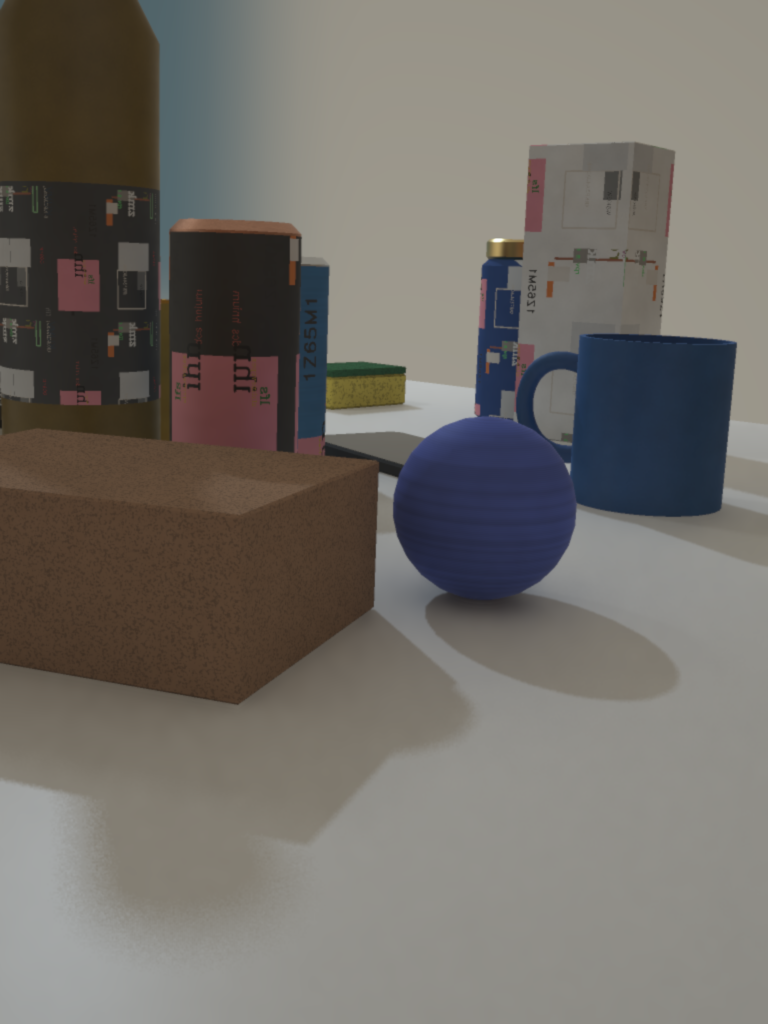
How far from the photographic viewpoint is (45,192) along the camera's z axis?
609mm

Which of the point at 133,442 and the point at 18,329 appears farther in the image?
the point at 18,329

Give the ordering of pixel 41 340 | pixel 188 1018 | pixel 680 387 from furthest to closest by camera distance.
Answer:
pixel 41 340 → pixel 680 387 → pixel 188 1018

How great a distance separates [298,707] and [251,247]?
20.5 cm

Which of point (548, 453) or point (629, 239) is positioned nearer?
point (548, 453)

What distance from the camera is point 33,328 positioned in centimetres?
62.5

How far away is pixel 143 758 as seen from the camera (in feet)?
0.940

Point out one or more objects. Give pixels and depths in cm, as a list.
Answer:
- mug (644, 421): 58.7 cm
- ball (484, 508): 39.9 cm

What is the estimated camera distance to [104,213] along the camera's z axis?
617 millimetres

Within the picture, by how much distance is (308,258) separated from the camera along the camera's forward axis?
0.666m

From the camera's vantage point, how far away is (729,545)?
53.7cm

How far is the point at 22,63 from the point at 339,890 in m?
0.508

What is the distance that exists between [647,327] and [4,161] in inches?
17.56

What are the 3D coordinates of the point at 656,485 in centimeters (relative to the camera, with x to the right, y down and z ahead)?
(13.7, -1.3, 59.2)

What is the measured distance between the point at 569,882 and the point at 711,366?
15.71 inches

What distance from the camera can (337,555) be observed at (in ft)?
1.244

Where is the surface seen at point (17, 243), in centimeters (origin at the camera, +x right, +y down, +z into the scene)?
(-19.2, -14.1, 62.0)

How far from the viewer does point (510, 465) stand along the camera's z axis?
40.2cm
